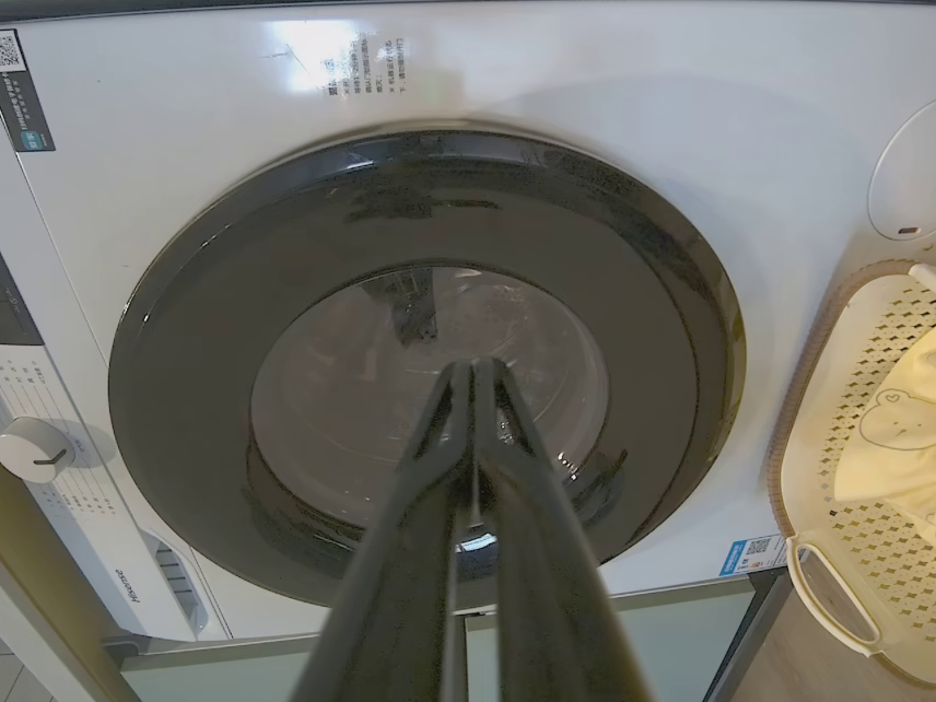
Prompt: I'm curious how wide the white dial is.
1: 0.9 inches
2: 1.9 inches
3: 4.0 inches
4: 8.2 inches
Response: 2

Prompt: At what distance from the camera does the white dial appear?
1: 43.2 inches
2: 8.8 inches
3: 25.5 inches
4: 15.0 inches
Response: 4

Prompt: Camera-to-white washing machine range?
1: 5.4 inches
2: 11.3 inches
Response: 2

